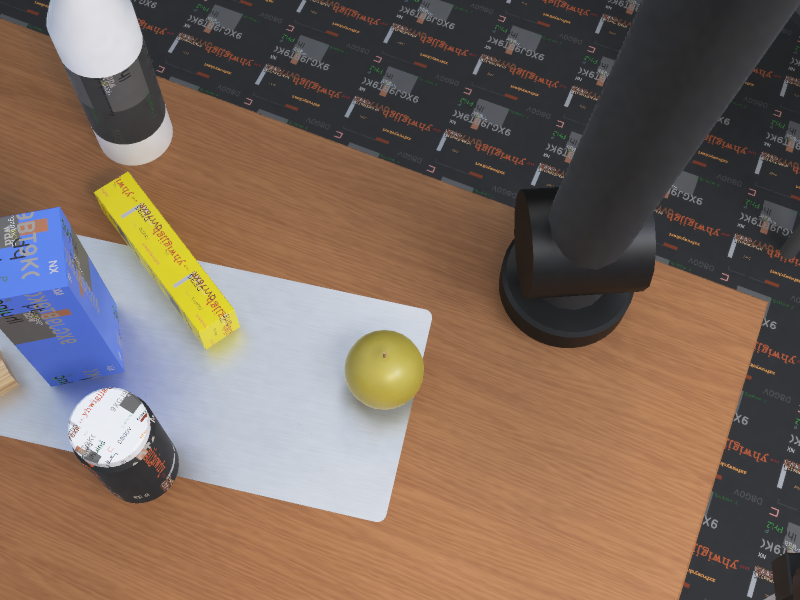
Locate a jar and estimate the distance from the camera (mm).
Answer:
(123, 445), 819 mm

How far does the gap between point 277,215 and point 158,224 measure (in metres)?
0.12

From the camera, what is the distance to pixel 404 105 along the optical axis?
196.4 cm

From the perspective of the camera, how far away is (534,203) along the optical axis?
0.89 m

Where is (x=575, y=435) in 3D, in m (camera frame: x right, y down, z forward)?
(0.161, 0.124, 0.966)

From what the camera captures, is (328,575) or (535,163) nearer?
(328,575)

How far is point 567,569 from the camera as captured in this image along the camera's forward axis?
917 millimetres

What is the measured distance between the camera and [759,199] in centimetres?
189.5

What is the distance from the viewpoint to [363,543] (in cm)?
92.3

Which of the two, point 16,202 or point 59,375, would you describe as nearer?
point 59,375

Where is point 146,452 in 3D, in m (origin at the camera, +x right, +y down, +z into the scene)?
(-0.202, 0.121, 0.836)

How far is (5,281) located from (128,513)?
0.810ft

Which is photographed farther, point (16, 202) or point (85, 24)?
point (16, 202)

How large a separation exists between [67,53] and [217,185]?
210 mm

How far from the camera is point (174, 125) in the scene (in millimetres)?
1093

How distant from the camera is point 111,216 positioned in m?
1.00

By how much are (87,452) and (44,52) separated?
51.3 centimetres

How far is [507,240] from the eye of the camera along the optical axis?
3.430 ft
